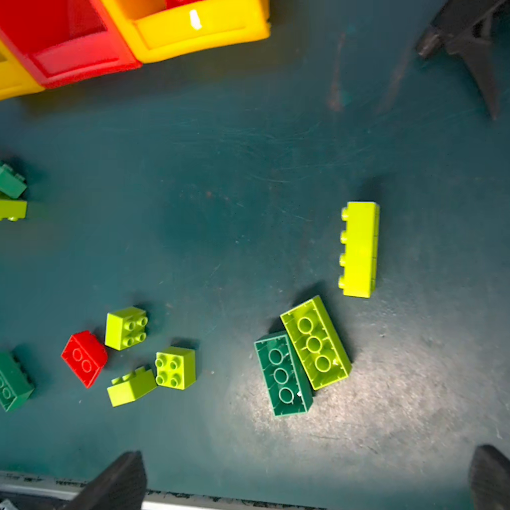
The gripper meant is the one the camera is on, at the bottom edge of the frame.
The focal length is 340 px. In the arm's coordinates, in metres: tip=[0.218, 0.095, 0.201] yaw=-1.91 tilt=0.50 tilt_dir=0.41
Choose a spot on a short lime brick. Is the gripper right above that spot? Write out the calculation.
Short lime brick: pixel (175, 363)
Spot straight below the gripper: (373, 318)
Error right in the image ≈ -0.180 m
Error up in the image ≈ -0.049 m
Image right, in the arm's axes = (cos(yaw), sin(yaw)) = (cos(-1.91), sin(-1.91)) = (-0.333, -0.943)
Image up, in the arm's axes = (-sin(yaw), cos(yaw)) = (0.943, -0.333)
Move = error right × image right + error up × image up = -0.180 × (-0.333, -0.943) + (-0.049) × (0.943, -0.333) = (0.014, 0.186) m
Goal = tip + move = (0.218, 0.095) + (0.014, 0.186) = (0.232, 0.281) m
Distance to move = √(0.014² + 0.186²) = 0.187 m
Lined up (within 0.02 m)? 0.187 ≥ 0.02, so no
